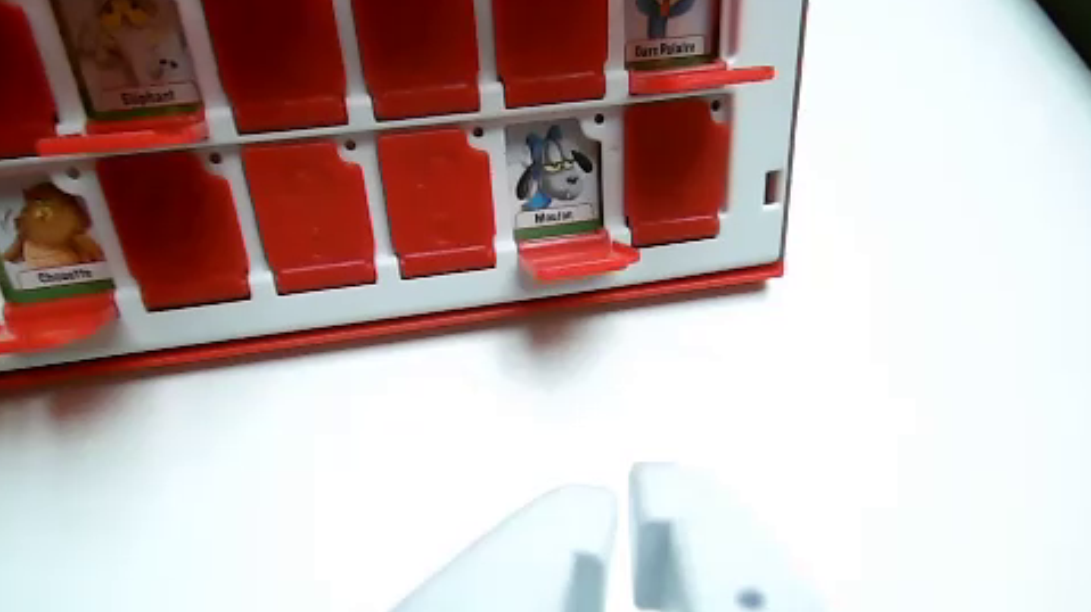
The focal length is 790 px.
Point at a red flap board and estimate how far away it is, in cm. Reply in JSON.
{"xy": [267, 12], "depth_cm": 17.3}
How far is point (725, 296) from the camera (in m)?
0.234
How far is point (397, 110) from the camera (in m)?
0.187
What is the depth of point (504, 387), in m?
0.217
